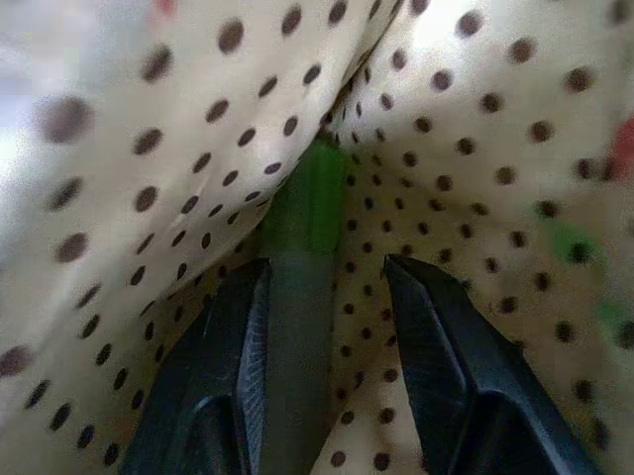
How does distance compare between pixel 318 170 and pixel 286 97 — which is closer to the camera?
pixel 286 97

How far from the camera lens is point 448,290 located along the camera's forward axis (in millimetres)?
78

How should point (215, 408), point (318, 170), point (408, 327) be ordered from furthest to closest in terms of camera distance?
point (318, 170), point (408, 327), point (215, 408)

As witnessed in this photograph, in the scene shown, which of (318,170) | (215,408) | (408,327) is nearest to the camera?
(215,408)

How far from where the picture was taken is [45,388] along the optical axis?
2.59 inches

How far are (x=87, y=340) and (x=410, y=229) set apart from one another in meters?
0.084

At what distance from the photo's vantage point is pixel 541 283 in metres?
0.082

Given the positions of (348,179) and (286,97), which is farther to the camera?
(348,179)

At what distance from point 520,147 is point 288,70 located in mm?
48

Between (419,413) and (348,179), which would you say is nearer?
(419,413)

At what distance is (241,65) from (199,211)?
3.0cm

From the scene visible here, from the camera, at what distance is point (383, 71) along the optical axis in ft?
0.302

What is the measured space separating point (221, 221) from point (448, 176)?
55 mm

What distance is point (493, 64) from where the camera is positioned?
75 millimetres

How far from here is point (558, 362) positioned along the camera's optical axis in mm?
76

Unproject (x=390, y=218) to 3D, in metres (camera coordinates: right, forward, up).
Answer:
(0.024, 0.117, 0.006)

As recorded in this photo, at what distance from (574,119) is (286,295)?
0.078 m

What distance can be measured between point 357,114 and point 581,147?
53 mm

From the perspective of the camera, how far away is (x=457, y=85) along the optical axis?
8.1 cm

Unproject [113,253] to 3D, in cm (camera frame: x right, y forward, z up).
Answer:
(-3.2, 6.3, -0.3)

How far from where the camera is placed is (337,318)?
12.1 centimetres

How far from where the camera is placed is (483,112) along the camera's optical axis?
0.260ft

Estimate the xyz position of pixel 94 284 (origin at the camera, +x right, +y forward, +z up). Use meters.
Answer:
(-0.036, 0.064, -0.008)
